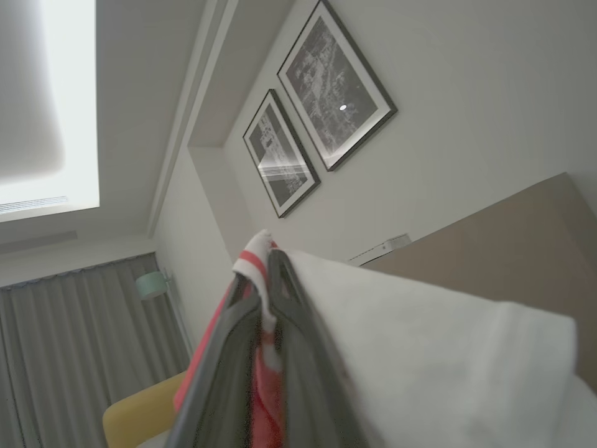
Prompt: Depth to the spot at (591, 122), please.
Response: 859 millimetres

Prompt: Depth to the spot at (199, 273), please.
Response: 2547 millimetres

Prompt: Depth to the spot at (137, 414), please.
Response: 2145 millimetres

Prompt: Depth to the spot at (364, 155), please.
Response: 1466 millimetres

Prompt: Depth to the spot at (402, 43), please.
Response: 1251 millimetres

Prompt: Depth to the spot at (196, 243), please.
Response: 2499 millimetres

